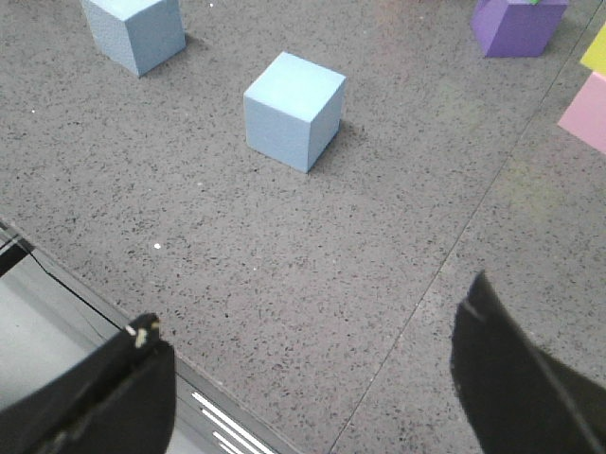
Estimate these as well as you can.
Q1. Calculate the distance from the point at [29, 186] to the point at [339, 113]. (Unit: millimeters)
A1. Approximately 253 millimeters.

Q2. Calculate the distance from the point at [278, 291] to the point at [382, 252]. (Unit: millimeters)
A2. Approximately 84 millimeters.

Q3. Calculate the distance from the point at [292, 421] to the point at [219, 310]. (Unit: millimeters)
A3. Approximately 85 millimeters.

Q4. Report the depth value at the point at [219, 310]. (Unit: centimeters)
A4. Approximately 31.7 centimeters.

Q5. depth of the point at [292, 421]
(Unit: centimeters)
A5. Approximately 28.0 centimeters.

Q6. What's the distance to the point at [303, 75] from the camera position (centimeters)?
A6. Approximately 36.8 centimeters.

